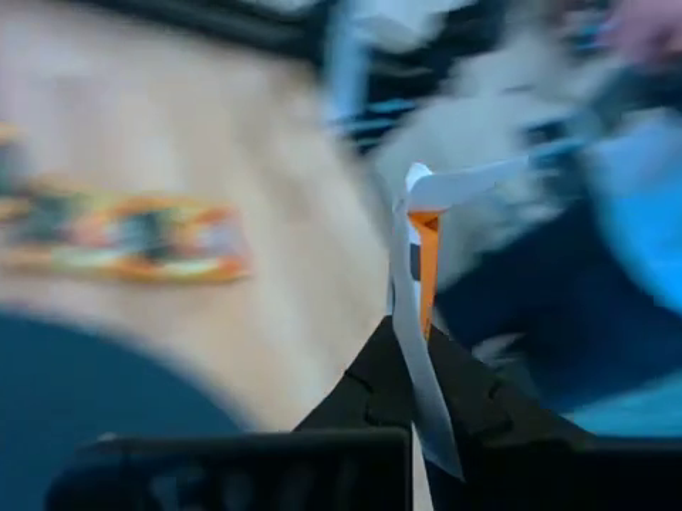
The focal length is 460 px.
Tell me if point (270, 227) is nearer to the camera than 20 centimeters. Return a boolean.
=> false
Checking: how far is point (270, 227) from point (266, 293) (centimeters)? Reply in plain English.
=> In the real scene, point (270, 227) and point (266, 293) are separated by 6.3 centimeters, point to point.
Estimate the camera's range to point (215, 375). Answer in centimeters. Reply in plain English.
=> Point (215, 375) appears at a camera distance of 29.8 centimeters.
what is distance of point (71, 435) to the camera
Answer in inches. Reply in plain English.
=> The estimated depth of point (71, 435) from the camera is 9.4 inches.
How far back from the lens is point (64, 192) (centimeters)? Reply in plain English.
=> Looking through the camera, point (64, 192) is about 30.7 centimeters away.
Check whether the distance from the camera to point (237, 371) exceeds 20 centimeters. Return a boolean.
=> true
